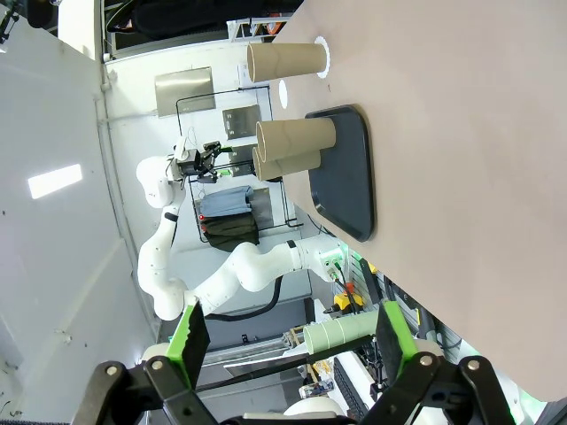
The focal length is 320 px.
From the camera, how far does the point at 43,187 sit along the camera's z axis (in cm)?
210.0

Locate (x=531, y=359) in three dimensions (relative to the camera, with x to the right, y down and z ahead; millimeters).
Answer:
(256, 145, 245)

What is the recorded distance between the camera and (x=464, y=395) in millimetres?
86

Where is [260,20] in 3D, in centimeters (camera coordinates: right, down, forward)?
(-26.7, -192.7, 267.5)

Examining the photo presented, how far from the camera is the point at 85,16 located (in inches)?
107.21

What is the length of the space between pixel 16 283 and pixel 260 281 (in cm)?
185.6

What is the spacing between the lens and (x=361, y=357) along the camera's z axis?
1.04m

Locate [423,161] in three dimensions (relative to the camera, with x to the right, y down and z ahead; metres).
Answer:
(0.180, -0.078, 0.394)

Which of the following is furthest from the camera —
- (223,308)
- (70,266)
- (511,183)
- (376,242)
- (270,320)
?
(270,320)

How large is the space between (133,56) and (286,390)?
442.1cm

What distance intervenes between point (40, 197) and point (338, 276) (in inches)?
93.80

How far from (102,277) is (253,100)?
2.92 metres

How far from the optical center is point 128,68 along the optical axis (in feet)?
11.36

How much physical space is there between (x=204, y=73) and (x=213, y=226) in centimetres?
203.9

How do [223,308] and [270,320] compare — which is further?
[270,320]

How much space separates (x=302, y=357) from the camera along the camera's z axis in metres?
0.81

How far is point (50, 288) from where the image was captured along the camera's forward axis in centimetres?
206.6

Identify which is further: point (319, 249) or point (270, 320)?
point (270, 320)

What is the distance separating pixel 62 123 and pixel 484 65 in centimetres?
324.7

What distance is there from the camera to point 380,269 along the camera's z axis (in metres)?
0.58

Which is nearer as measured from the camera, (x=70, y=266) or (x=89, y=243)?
(x=70, y=266)

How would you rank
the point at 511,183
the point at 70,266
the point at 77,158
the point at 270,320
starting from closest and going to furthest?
the point at 511,183
the point at 70,266
the point at 77,158
the point at 270,320

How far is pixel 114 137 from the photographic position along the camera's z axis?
3689 millimetres
